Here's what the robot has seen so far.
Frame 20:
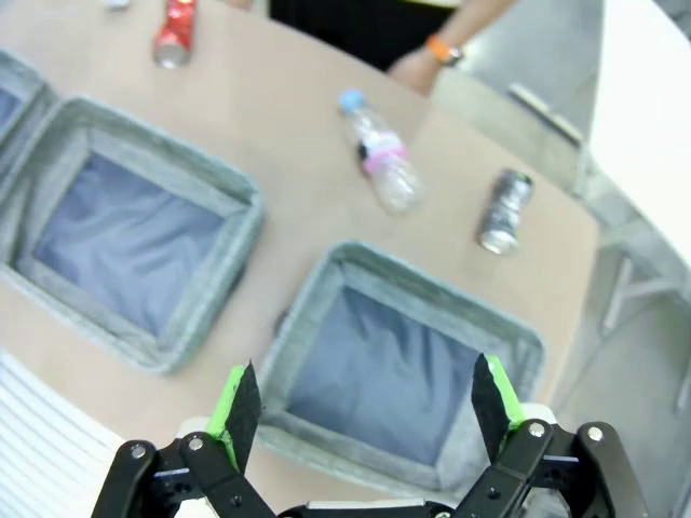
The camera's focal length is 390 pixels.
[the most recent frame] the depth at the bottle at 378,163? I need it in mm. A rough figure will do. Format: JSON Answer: {"result_mm": 459}
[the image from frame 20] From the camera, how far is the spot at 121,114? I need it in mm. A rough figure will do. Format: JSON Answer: {"result_mm": 355}
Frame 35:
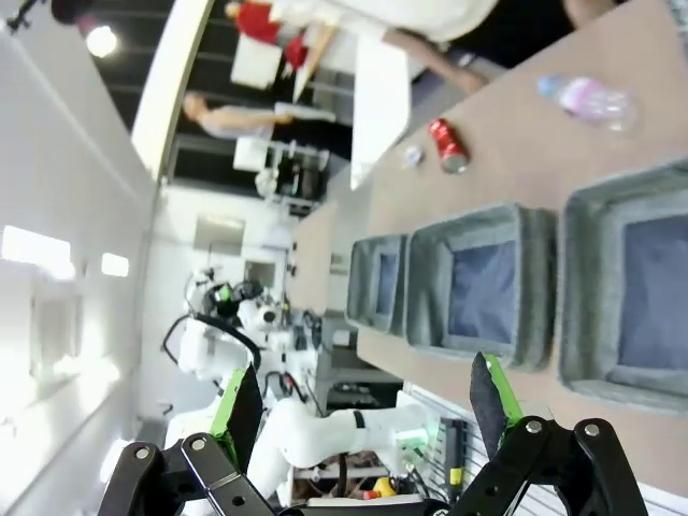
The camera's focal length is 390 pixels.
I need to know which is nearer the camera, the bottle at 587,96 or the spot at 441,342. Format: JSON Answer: {"result": "bottle at 587,96"}
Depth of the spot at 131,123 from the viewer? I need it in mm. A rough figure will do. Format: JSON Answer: {"result_mm": 4564}
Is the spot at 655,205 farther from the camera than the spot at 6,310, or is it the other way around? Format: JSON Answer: {"result": "spot at 6,310"}
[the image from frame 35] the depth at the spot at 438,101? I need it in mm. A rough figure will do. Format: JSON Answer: {"result_mm": 2135}
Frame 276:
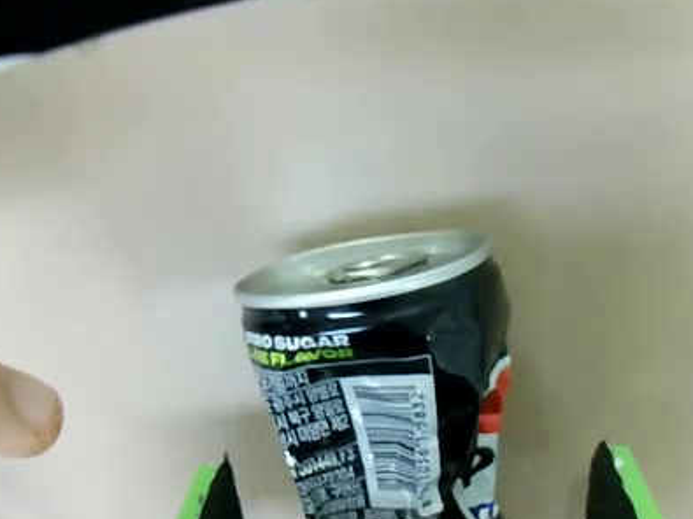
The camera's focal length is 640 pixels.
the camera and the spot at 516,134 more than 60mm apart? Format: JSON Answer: {"result": true}
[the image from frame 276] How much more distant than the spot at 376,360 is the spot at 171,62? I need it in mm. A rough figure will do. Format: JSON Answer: {"result_mm": 38}
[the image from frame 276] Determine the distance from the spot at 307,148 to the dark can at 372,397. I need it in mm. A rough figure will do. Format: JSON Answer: {"result_mm": 62}
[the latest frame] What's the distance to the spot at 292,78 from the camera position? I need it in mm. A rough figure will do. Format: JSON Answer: {"result_mm": 142}
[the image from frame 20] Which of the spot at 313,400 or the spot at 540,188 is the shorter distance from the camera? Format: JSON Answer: {"result": "spot at 313,400"}
